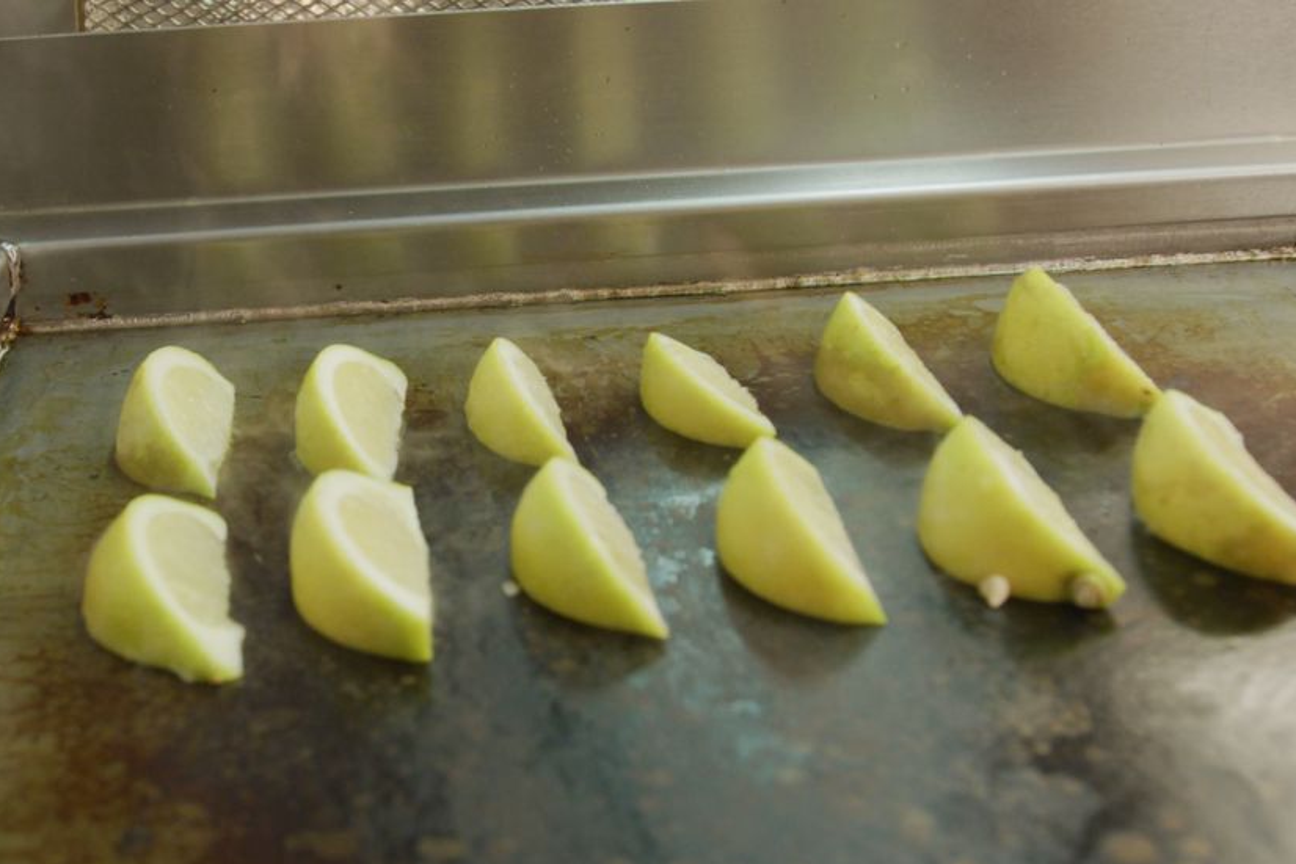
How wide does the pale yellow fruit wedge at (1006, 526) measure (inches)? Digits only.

1.4

